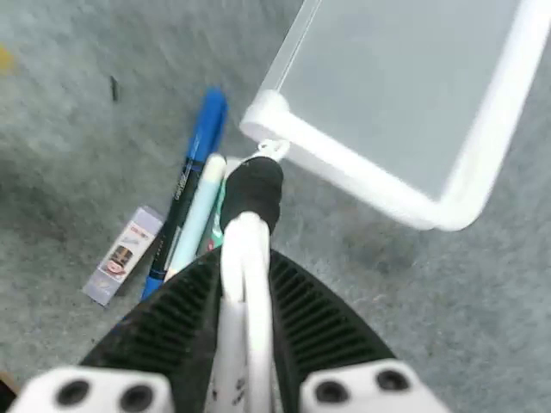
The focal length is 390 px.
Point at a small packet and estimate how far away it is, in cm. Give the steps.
Location: (139, 234)
Opposite edges: (92, 298), (154, 212)
Span in pixels = √((154 - 92)² + (298 - 212)²) = 106 px
Physical span ≈ 5.9 cm
Depth = focal length · physical span / span in pixels = 390 · 5.9 / 106 = 21.7 cm
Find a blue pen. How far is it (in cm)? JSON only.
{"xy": [207, 133], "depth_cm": 21.5}
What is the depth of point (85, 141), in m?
0.217
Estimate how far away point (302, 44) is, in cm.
22.1
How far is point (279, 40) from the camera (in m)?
0.220
